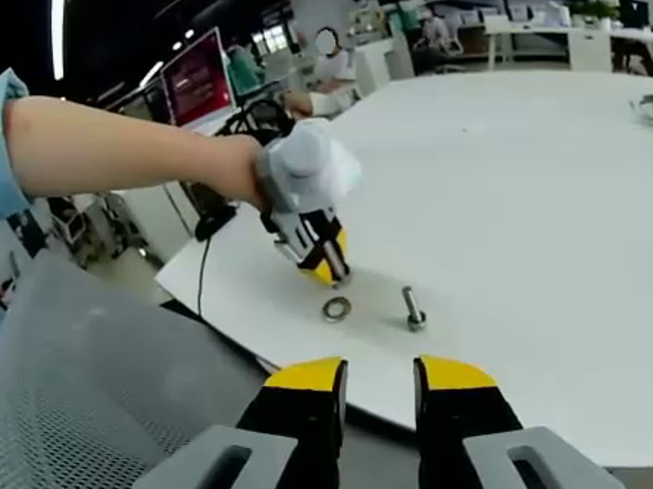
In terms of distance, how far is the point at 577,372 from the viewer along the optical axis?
0.628 ft

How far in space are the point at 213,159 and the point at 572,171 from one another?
0.51 m

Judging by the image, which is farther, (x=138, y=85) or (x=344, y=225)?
(x=138, y=85)

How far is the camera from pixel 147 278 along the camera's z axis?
108.97 inches

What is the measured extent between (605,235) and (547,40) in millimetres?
5089

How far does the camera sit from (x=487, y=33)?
2.11 metres

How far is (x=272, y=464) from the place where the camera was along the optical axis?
57 mm

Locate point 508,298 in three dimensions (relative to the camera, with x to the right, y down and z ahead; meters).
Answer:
(0.187, 0.060, 0.284)

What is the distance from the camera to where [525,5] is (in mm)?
3094

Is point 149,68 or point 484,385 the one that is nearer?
point 484,385

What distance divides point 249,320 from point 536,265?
0.37 m

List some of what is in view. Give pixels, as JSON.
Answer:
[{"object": "mesh chair", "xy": [109, 442]}]

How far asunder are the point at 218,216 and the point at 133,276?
3.00m

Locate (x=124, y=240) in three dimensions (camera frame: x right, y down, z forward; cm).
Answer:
(-290.6, -0.9, 378.5)

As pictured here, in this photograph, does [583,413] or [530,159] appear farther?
[530,159]

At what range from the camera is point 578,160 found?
1.274ft

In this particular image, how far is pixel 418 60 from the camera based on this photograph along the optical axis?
3687mm

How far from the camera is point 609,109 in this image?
463mm
